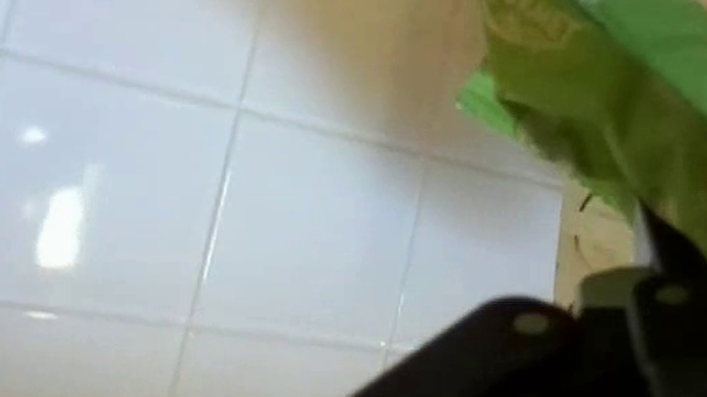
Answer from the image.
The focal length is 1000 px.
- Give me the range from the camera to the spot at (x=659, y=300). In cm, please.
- Depth: 12.3 cm.
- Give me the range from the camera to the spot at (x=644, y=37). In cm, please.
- Depth: 13.4 cm.
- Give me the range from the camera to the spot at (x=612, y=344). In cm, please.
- Depth: 12.3 cm.
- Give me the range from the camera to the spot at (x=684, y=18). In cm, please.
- Depth: 13.9 cm.
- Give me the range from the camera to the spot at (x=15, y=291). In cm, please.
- Depth: 50.7 cm.
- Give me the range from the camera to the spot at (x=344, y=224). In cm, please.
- Depth: 55.9 cm.
